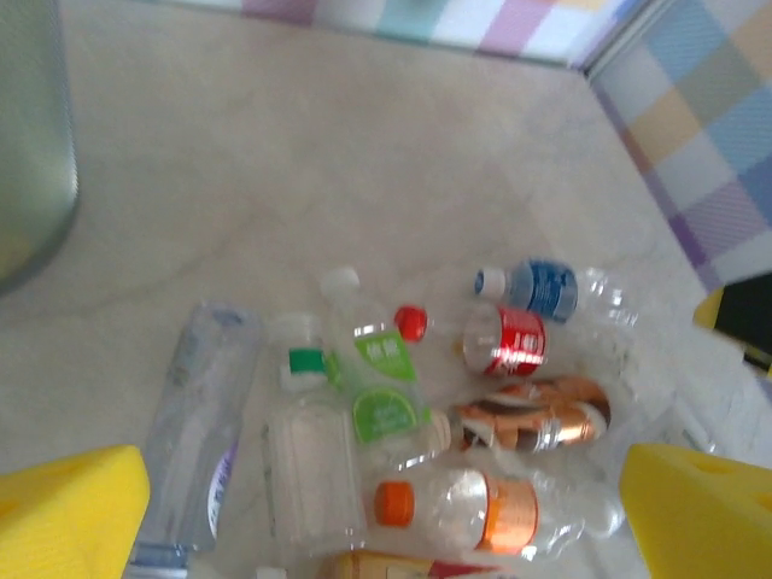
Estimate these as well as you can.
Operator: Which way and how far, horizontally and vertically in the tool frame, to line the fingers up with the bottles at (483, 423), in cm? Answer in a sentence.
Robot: Aligning the claw with the bottles at (483, 423) in the tool frame takes 8.2 centimeters right and 18.7 centimeters down.
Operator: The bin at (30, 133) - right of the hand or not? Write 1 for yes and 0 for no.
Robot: 0
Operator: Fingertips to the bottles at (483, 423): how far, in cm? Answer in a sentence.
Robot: Measured at the fingertips, my distance to the bottles at (483, 423) is 30.3 centimeters.
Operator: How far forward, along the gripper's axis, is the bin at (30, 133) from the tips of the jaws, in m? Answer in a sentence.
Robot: Looking down the gripper's axis, the fingertips are behind the bin at (30, 133) by 0.193 meters.
